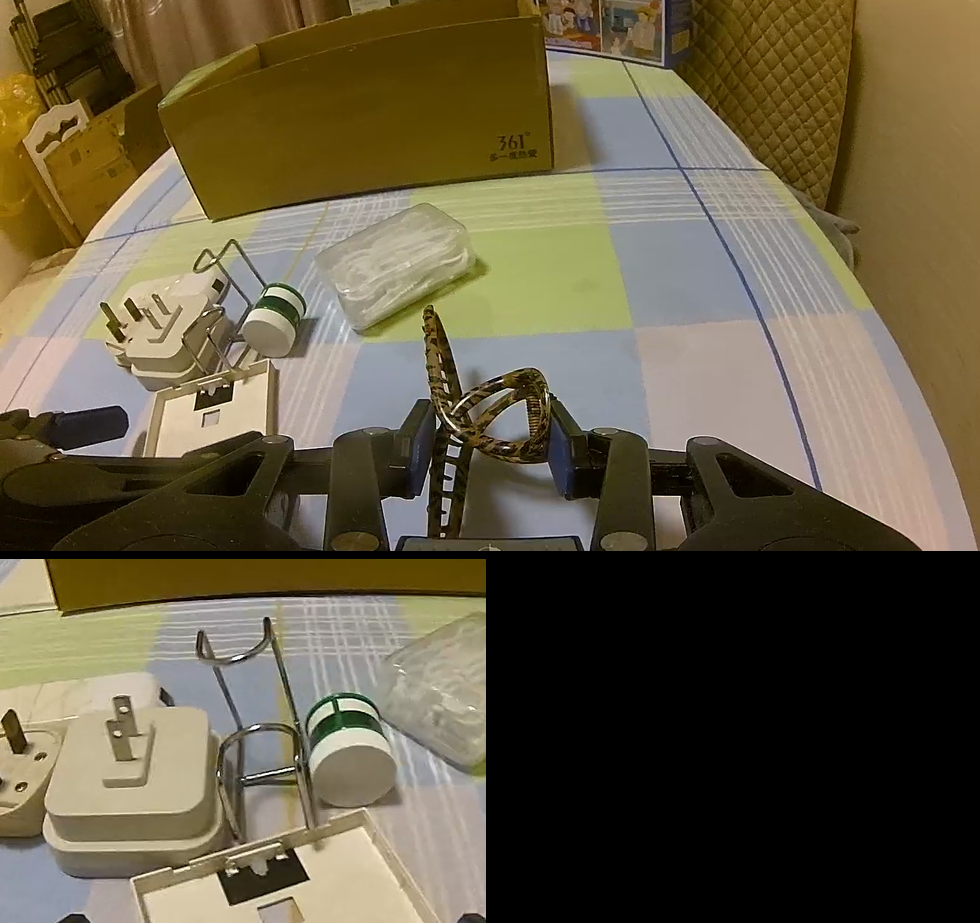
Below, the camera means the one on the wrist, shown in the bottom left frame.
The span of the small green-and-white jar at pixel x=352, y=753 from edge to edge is 3.0 cm.
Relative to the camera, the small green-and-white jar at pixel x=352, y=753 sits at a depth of 19.0 cm.
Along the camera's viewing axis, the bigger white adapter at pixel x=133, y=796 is 17.5 cm out.
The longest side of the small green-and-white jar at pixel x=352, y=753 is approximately 4.4 cm.
